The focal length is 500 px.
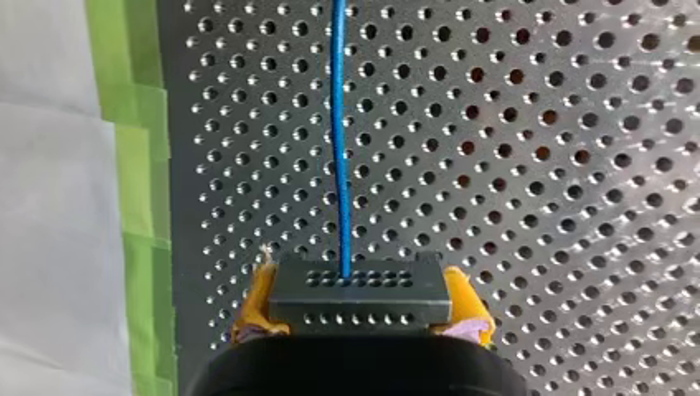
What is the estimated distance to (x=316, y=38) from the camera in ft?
0.932

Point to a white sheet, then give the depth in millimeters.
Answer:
(48,248), 404 millimeters

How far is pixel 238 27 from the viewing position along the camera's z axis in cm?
29.5

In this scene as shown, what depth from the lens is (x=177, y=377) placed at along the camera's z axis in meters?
0.405

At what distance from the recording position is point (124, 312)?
39.8cm

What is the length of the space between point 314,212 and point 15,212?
25.8cm

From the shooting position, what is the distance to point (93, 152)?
1.156ft

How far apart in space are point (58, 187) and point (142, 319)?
0.119 m

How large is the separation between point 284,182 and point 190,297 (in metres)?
0.125

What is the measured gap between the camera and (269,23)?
0.951ft

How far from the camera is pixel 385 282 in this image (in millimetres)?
115

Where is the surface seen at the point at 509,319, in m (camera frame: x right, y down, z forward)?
(0.099, 0.067, 0.313)

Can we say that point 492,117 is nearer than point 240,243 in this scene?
Yes

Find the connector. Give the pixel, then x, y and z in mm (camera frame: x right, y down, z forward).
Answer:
(360, 289), at (2, 18, 112)

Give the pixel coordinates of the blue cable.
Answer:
(340, 149)

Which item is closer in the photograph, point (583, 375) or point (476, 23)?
point (476, 23)

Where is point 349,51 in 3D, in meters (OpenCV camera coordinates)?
(-0.002, -0.091, 0.282)

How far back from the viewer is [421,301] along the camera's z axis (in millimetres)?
109

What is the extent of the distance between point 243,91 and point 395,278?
22.3cm

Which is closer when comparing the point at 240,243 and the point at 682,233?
the point at 682,233
